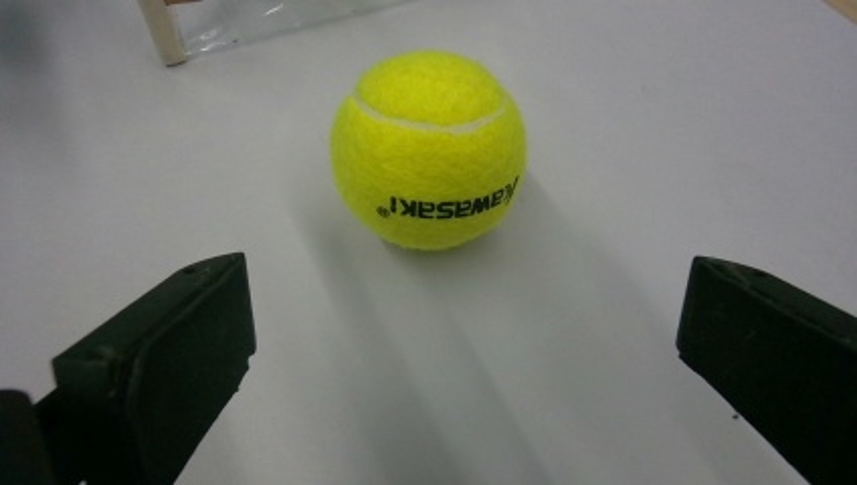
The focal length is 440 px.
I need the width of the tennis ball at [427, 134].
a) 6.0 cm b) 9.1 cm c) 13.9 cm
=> a
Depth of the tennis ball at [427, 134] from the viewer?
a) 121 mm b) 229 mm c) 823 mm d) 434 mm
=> a
